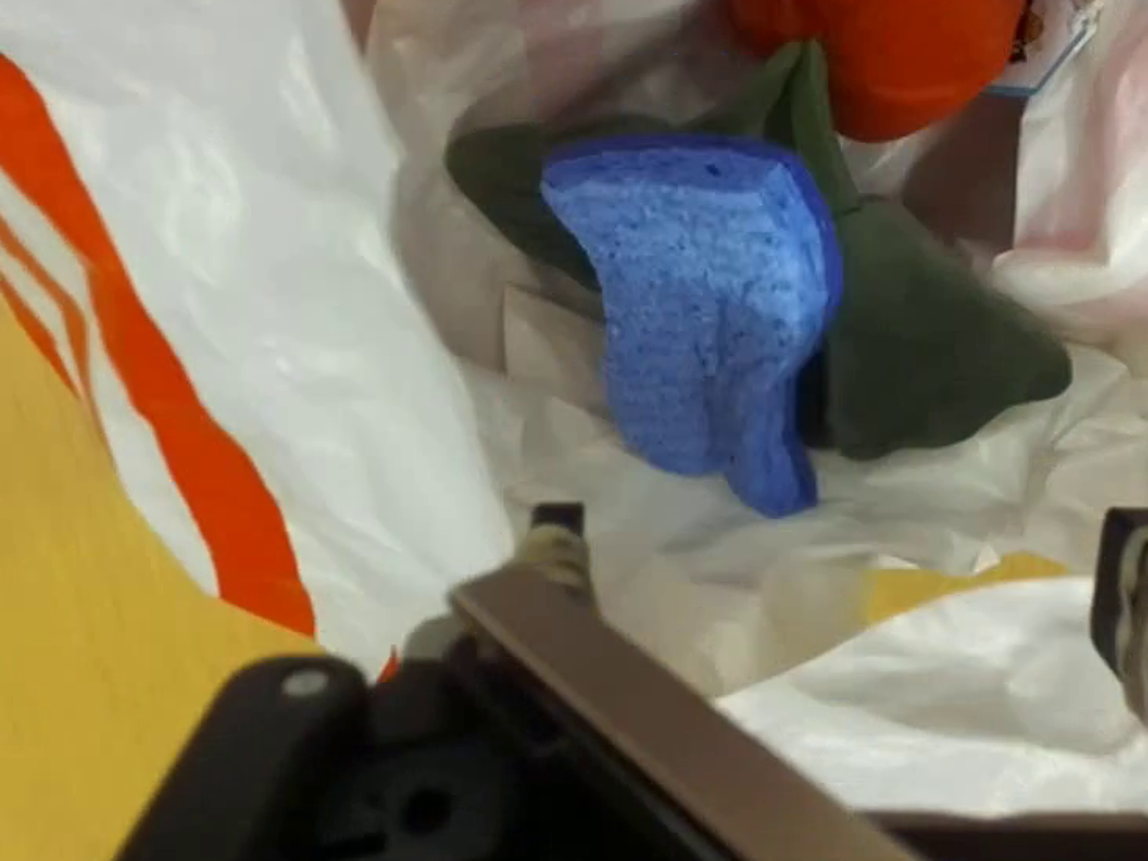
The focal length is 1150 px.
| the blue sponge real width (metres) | 0.064 |
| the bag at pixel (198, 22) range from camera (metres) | 0.145 |
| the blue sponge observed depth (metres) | 0.267 |
